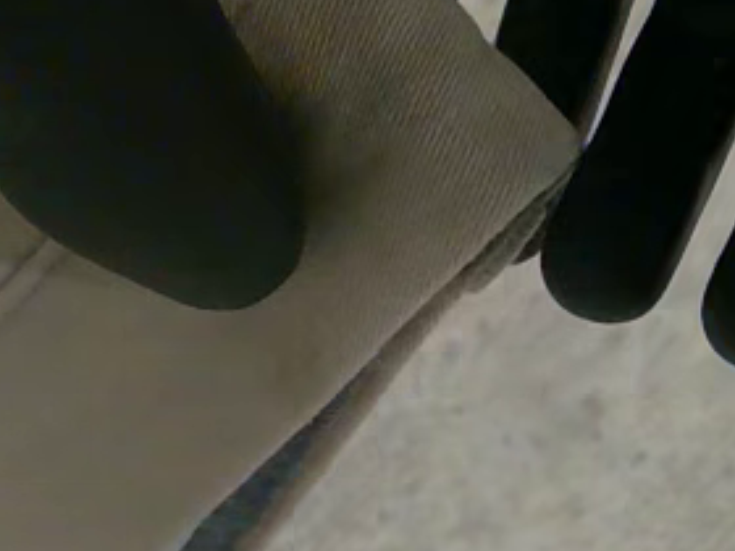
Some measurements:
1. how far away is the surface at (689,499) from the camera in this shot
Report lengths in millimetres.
646 millimetres
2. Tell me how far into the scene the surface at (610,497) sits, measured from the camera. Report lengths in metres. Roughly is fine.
0.66 metres
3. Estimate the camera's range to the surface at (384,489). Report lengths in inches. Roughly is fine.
28 inches
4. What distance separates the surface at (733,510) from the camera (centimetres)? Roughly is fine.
64 centimetres
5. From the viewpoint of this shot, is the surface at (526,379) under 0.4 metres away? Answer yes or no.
No
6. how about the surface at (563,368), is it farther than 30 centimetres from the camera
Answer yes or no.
Yes
